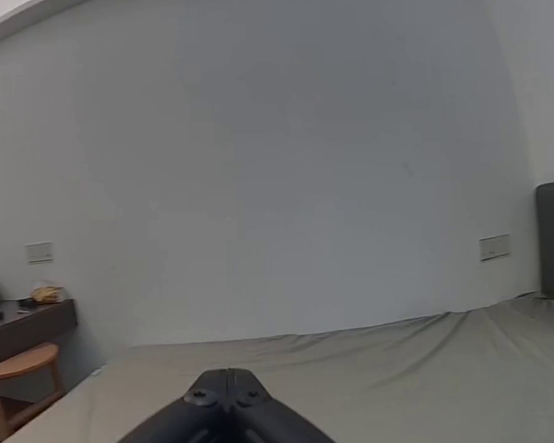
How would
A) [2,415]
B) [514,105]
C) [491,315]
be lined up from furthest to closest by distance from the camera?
[514,105] → [491,315] → [2,415]

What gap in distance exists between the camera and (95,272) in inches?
58.02

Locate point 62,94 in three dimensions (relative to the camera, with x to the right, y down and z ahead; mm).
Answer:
(-1085, -668, 1469)

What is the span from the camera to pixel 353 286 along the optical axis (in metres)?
1.44

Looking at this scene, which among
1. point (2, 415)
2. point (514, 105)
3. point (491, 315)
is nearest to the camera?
point (2, 415)

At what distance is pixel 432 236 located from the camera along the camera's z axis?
143.2cm

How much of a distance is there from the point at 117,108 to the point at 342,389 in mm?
1493

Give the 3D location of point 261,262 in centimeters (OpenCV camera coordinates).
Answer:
(-6.3, 17.5, 145.1)

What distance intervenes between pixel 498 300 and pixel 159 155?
1712mm

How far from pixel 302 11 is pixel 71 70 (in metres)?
1.21

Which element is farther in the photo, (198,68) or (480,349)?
(198,68)

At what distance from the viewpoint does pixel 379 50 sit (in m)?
1.44

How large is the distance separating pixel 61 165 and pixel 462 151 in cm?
191.2

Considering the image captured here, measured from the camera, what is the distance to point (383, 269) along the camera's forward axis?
1.44 m

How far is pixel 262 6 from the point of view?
4.747ft

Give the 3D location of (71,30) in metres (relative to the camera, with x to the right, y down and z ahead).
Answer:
(-1.086, -1.061, 1.467)

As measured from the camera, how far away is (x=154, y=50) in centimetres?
145.6

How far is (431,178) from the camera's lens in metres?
1.43

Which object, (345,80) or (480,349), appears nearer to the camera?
(480,349)

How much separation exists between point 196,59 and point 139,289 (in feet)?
3.60

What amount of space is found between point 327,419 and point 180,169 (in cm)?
113.7

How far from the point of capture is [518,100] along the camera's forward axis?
1.41 metres
